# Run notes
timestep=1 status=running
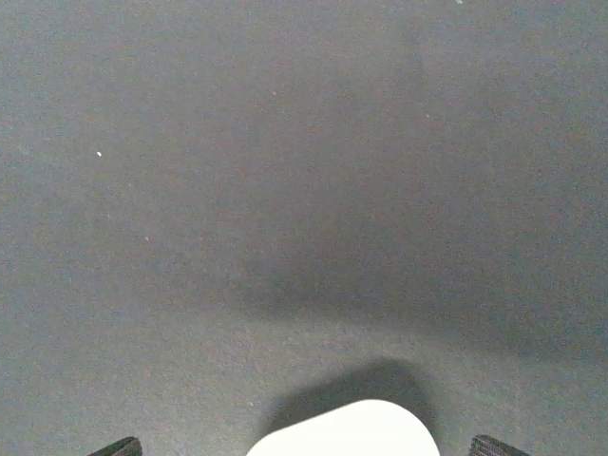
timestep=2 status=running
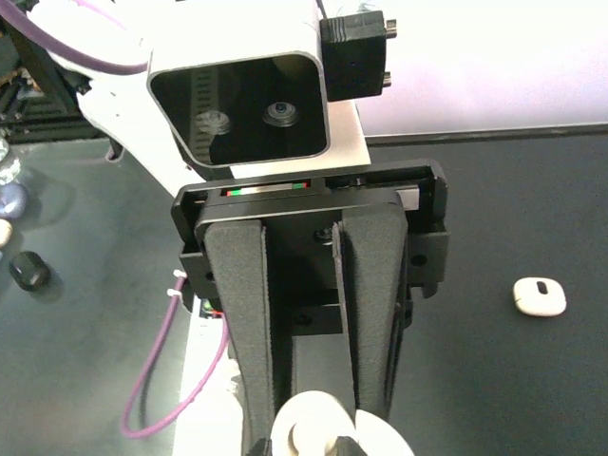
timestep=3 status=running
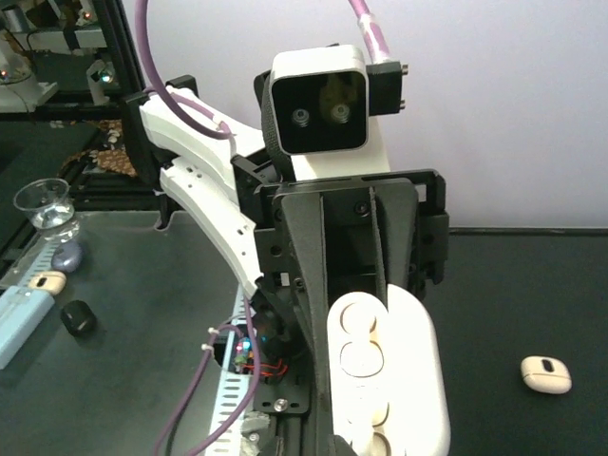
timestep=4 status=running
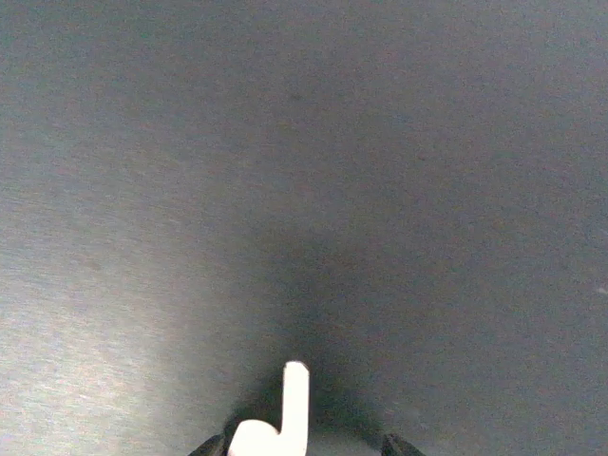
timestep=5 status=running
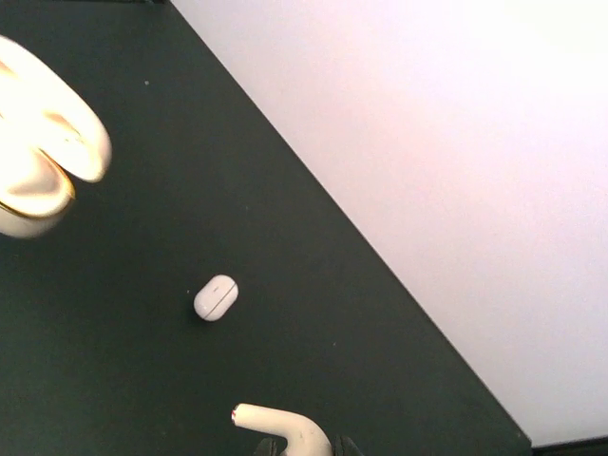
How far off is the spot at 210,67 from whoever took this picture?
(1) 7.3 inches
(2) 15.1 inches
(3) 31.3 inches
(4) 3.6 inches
(3)
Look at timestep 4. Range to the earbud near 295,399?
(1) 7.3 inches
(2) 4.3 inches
(2)
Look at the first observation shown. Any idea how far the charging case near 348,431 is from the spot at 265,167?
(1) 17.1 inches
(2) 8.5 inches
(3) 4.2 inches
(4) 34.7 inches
(3)
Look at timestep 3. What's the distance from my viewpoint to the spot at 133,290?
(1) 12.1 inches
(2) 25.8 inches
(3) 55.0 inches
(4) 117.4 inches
(2)
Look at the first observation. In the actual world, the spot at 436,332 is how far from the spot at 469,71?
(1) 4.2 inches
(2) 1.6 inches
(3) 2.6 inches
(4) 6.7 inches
(1)
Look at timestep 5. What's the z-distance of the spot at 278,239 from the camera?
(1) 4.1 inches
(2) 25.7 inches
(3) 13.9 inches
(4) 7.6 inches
(2)
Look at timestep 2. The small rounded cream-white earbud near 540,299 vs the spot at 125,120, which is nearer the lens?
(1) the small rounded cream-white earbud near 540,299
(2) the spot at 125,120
(2)
